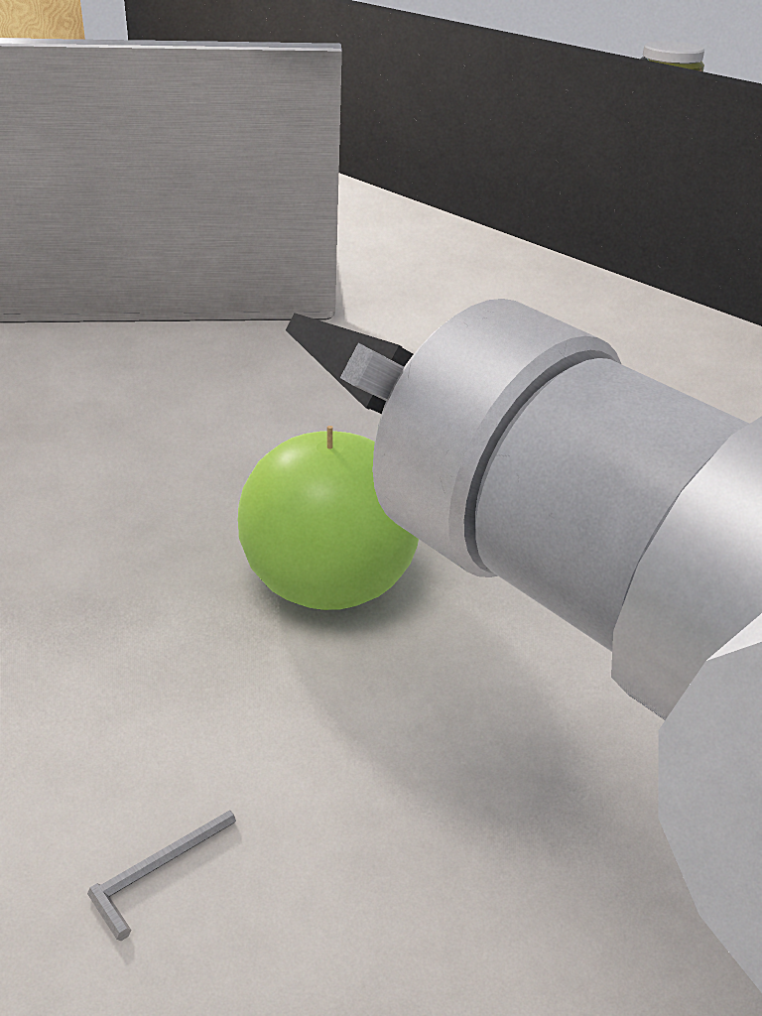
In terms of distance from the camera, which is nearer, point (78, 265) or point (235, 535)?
point (235, 535)

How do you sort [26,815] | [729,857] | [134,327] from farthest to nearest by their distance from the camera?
[134,327] > [26,815] > [729,857]

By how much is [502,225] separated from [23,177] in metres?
0.523

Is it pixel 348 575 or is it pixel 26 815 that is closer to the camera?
pixel 26 815

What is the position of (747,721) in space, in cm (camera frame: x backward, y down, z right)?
(-17.2, 3.6, 6.3)

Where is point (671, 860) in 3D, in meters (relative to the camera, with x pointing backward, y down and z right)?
(-0.359, 0.125, 0.103)

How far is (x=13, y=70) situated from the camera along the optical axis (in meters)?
0.573

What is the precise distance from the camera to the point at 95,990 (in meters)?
0.313

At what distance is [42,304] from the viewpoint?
0.701 meters

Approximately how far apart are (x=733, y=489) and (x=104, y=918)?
249 mm

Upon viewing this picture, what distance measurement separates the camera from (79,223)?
65.4 centimetres

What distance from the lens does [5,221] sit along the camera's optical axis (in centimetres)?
64.8

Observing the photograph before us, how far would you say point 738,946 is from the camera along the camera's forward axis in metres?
0.195

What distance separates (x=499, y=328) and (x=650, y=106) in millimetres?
694

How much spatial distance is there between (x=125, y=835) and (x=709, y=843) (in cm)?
23.6

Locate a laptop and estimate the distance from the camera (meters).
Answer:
(168, 180), 0.634 meters

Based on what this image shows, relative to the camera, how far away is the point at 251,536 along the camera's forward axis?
43.5 centimetres

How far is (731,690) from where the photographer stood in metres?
0.172
